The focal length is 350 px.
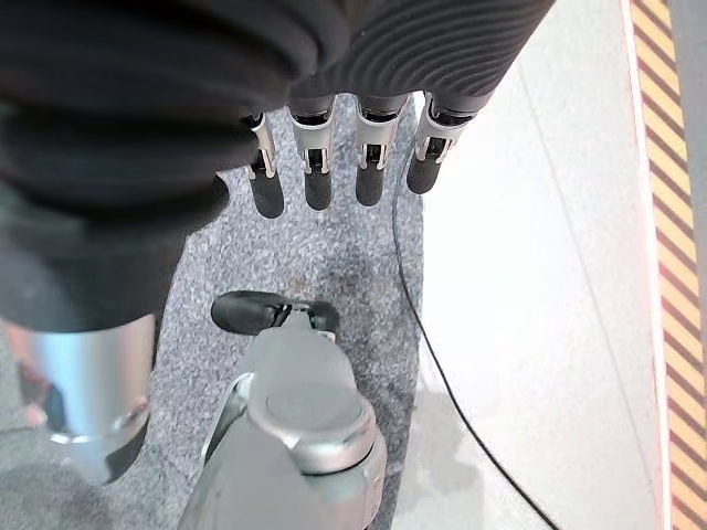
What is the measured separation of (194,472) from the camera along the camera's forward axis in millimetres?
578

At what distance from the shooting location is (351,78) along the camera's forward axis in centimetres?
8.7

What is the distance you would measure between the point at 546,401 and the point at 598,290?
229 mm

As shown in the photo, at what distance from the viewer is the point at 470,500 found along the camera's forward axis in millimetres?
646

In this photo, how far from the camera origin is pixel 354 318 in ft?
1.98

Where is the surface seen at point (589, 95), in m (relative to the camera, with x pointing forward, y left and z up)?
(0.667, -0.473, 0.357)

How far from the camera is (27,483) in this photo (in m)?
0.56

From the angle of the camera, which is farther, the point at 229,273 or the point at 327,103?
the point at 229,273

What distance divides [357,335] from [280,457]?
442 mm

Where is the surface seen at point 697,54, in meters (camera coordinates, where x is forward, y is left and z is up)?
(0.700, -0.735, 0.471)

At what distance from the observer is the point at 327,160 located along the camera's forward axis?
0.522 ft

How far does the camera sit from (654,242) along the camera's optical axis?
675mm

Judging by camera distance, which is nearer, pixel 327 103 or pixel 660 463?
pixel 327 103

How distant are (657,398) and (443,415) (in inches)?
17.34

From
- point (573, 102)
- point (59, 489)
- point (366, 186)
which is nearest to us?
point (366, 186)

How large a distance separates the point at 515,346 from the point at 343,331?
322 mm

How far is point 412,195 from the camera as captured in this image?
0.61 metres

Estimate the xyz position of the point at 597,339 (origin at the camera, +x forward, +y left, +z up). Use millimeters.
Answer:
(668, -487, -106)

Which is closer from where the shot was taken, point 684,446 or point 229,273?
point 229,273

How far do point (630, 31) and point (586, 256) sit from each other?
0.47 metres

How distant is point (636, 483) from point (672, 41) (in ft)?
2.92

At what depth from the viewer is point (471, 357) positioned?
64.1 cm

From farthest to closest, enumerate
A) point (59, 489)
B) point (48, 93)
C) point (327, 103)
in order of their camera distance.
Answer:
point (59, 489)
point (327, 103)
point (48, 93)
